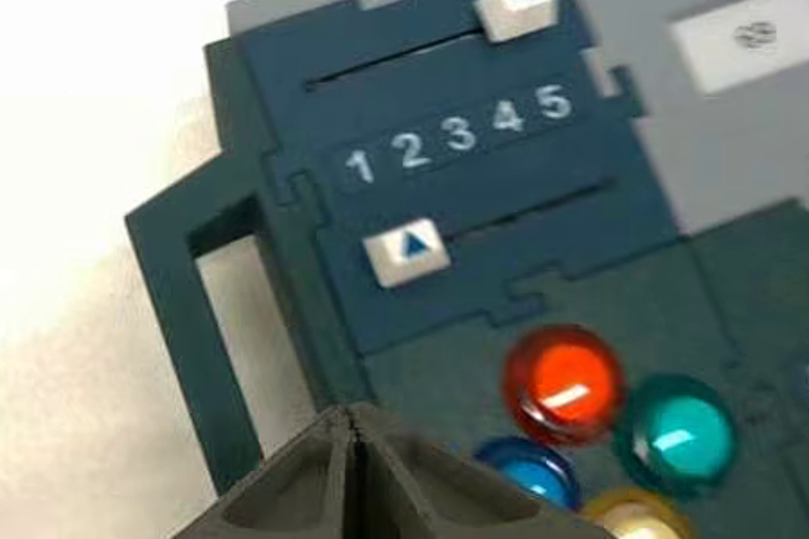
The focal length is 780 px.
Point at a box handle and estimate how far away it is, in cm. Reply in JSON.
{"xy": [184, 318], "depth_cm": 20.9}
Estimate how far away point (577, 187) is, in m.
0.220
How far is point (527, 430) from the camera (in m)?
0.206
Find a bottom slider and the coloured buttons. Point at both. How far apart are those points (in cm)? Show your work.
Bottom slider: pixel (405, 248), depth ≈ 20.0 cm
Coloured buttons: pixel (567, 381), depth ≈ 20.2 cm
Gap across the image ≈ 5.5 cm
Depth gap = 20.2 − 20.0 = 0.2 cm
Straight-line distance = √(gap across the image² + depth gap²) = √(5.5² + 0.2²) = 5.5 cm
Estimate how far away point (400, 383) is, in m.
0.208
